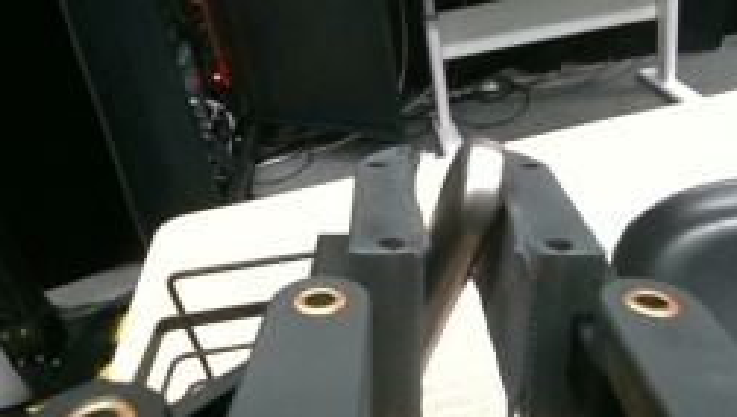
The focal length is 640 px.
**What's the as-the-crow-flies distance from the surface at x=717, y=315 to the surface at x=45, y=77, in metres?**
roughly 1.21m

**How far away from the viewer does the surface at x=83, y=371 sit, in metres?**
roughly 1.34m

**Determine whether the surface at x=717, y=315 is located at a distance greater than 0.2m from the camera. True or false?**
true

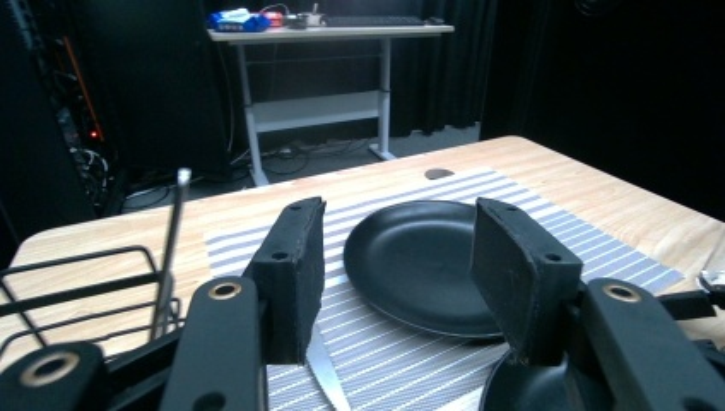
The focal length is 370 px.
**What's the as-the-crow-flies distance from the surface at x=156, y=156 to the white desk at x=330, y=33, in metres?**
roughly 0.99m

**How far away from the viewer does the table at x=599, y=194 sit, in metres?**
roughly 0.54m

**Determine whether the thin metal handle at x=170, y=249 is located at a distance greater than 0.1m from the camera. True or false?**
true

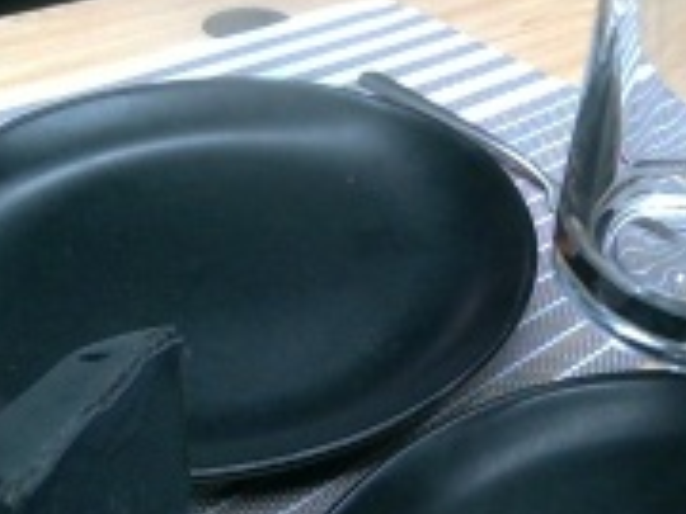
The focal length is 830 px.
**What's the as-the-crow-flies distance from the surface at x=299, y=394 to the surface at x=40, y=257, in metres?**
roughly 0.11m

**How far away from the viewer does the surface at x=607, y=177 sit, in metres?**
roughly 0.14m

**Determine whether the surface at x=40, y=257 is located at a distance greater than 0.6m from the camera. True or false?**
false

